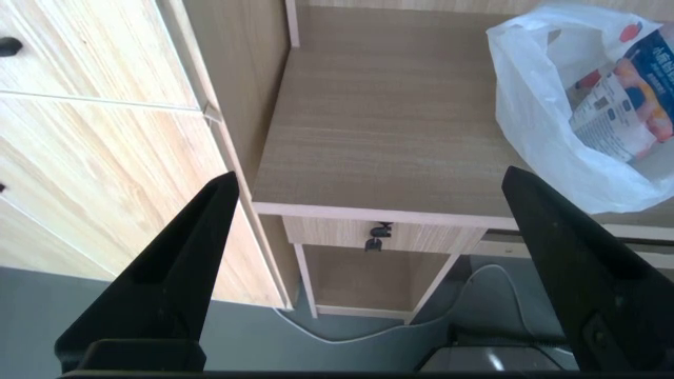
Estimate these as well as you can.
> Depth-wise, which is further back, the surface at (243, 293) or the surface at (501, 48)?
the surface at (243, 293)
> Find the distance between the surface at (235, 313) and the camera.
around 40.6 in
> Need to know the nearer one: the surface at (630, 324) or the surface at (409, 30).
the surface at (630, 324)
